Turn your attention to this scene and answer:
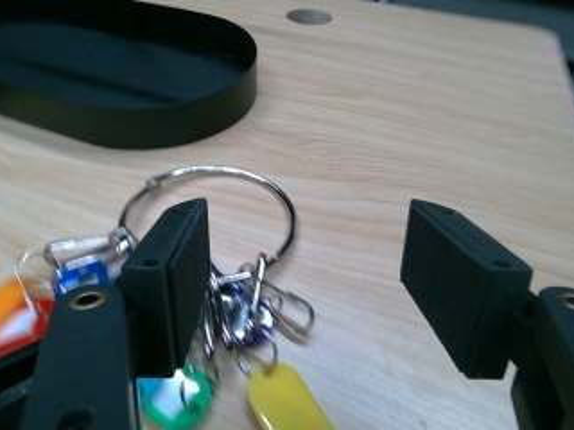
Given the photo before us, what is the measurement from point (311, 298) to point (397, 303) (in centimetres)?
3.8

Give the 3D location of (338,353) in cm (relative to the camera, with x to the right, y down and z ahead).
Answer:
(2.0, 5.6, 15.6)

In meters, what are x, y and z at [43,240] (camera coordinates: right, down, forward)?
(-0.118, 0.013, 0.186)

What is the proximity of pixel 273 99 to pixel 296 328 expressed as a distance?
0.19 metres

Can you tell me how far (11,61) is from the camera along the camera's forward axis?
12.20 inches

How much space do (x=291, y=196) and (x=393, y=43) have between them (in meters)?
0.24

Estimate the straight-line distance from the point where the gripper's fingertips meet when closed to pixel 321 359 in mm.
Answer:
66

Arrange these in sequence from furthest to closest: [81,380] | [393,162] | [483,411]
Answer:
1. [393,162]
2. [483,411]
3. [81,380]

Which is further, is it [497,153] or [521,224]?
[497,153]

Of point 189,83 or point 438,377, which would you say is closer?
point 438,377

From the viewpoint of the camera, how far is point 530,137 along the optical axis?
278mm

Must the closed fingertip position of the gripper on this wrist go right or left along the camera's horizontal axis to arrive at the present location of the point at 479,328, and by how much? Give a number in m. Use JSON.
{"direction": "right", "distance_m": 0.032}

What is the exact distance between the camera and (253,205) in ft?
0.70

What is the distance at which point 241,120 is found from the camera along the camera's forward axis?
10.60 inches

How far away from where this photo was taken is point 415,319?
169mm

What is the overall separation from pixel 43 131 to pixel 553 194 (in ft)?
1.05

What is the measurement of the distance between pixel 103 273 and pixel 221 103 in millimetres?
129

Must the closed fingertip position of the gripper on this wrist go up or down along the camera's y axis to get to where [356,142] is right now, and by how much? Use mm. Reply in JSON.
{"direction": "up", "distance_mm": 55}

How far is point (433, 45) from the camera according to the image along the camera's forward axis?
38.2cm

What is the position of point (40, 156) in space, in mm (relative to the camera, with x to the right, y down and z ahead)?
(-149, -35, 229)

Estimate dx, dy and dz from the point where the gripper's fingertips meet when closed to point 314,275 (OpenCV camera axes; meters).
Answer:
(0.007, 0.021, 0.070)

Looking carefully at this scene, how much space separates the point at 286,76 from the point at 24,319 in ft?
0.83

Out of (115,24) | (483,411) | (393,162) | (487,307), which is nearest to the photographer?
(487,307)

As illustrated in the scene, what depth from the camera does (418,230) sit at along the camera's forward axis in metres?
0.10

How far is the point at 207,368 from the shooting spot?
0.14 meters

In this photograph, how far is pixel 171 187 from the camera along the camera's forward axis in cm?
21.9

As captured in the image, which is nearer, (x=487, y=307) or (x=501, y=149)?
(x=487, y=307)
